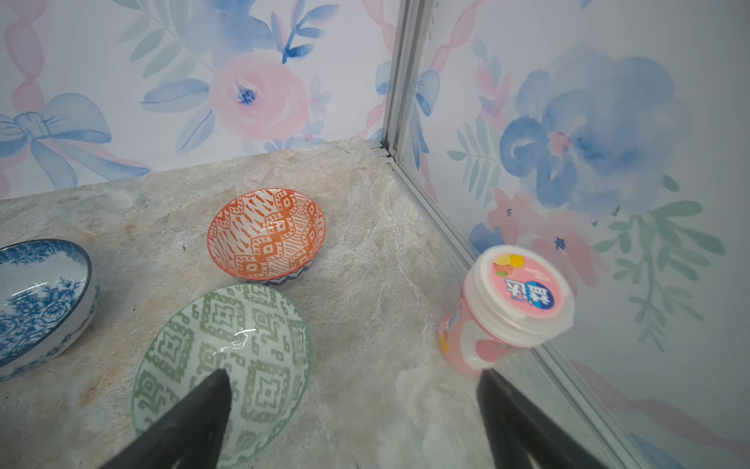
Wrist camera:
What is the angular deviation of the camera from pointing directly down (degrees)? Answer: 42
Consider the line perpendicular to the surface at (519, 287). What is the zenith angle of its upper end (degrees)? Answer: 2
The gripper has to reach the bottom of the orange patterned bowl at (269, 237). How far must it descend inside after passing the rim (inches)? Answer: 2
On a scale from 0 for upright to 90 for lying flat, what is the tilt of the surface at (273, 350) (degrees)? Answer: 64
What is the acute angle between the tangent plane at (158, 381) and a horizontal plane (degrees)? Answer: 70
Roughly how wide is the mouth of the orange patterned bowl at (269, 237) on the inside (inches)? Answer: 4
